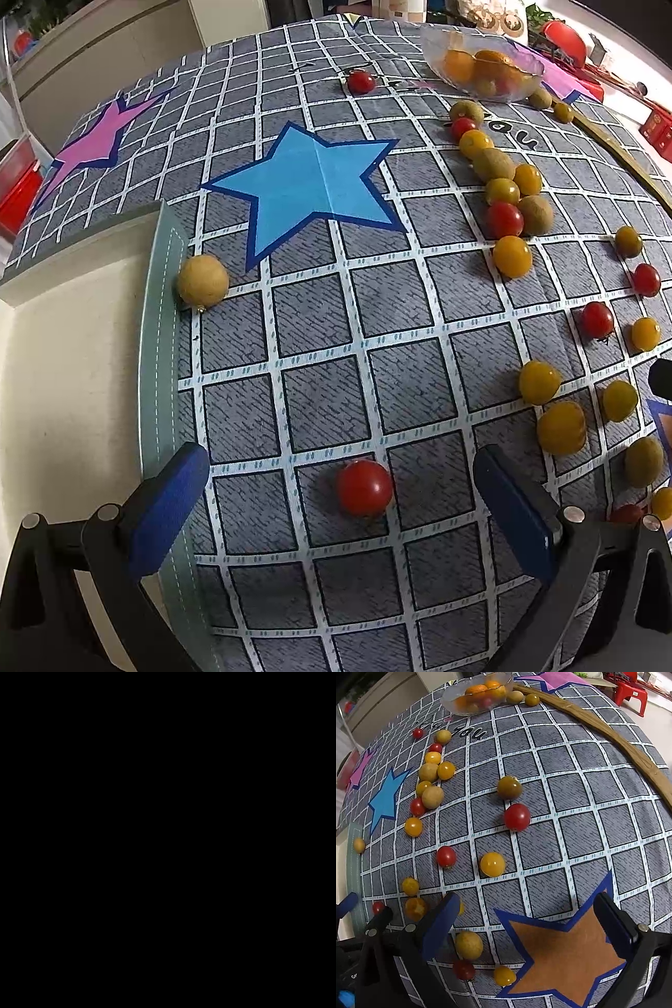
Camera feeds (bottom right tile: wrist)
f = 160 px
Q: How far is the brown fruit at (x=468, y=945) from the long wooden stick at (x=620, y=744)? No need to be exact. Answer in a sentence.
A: It comes to 0.26 m.
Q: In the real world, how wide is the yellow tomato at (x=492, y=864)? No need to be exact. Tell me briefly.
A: Maybe 0.02 m.
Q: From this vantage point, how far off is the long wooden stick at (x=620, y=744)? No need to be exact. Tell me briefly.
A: 0.14 m, roughly.
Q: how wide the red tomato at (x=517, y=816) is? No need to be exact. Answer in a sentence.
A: I'd say 0.02 m.
